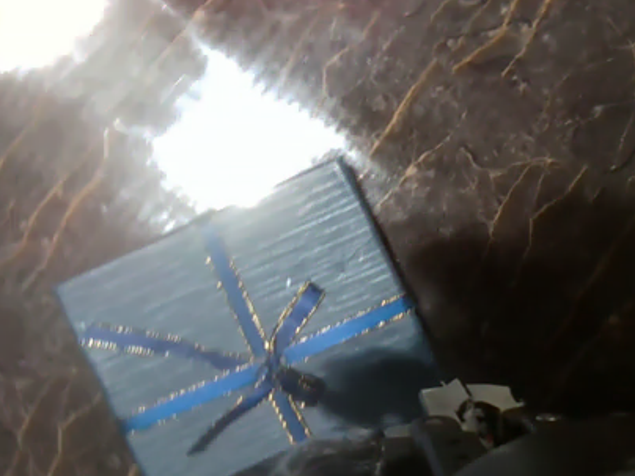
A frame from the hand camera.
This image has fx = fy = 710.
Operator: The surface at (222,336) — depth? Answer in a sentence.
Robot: Along the camera's viewing axis, the surface at (222,336) is 33.2 cm out.
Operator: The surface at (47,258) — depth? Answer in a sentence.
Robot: Along the camera's viewing axis, the surface at (47,258) is 40.9 cm out.
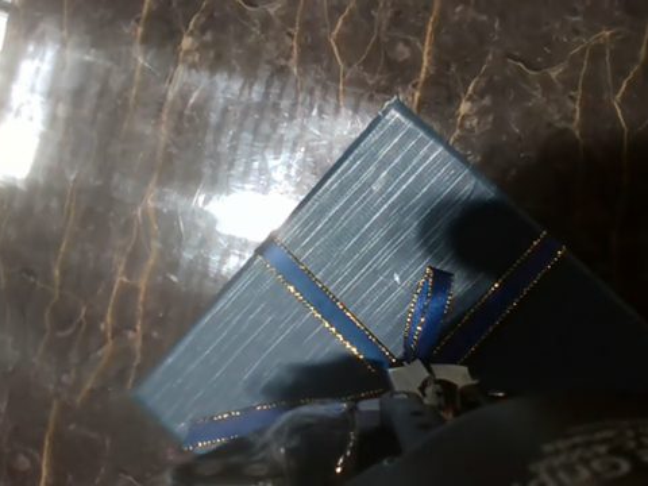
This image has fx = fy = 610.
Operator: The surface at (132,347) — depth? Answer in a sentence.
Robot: Along the camera's viewing axis, the surface at (132,347) is 32.5 cm out.
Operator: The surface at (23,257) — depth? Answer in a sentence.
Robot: Along the camera's viewing axis, the surface at (23,257) is 32.6 cm out.
